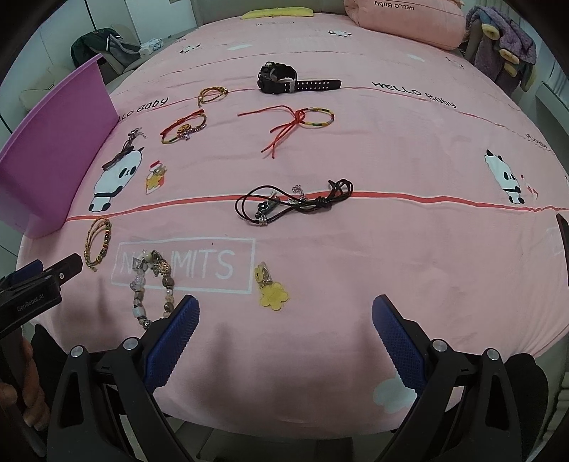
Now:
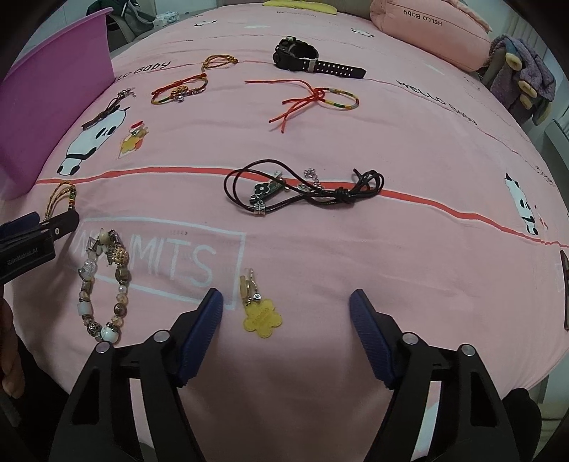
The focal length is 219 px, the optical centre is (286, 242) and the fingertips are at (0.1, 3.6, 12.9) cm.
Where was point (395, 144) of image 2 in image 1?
[367, 150]
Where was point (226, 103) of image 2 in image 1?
[226, 138]
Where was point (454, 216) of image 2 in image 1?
[421, 203]
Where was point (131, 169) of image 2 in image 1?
[161, 203]
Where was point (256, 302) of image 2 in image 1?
[269, 285]
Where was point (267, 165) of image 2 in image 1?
[264, 190]
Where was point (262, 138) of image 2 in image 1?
[259, 165]
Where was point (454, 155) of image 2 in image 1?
[426, 147]
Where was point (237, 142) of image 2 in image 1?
[240, 172]
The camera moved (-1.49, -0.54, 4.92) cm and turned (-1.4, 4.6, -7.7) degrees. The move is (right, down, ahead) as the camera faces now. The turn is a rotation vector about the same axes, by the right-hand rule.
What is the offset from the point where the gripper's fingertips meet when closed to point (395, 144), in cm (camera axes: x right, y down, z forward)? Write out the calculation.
Same point in image 1: (367, 150)
Lens distortion: too large to triangulate
Estimated depth: about 16.5 cm
Right of the camera: about 9.8 cm
Down from the camera: about -8.8 cm
Offset = (right, down, depth) - fingertips = (9.8, -8.8, 16.5) - (0.1, 3.6, 12.9) = (9.7, -12.4, 3.6) cm
Between the fingers? no
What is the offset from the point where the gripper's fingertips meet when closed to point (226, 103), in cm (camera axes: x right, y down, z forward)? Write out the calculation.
Same point in image 1: (226, 138)
Lens distortion: too large to triangulate
Estimated depth: about 17.5 cm
Right of the camera: about -5.8 cm
Down from the camera: about -13.4 cm
Offset = (right, down, depth) - fingertips = (-5.8, -13.4, 17.5) - (0.1, 3.6, 12.9) = (-5.9, -17.0, 4.6) cm
Between the fingers? no
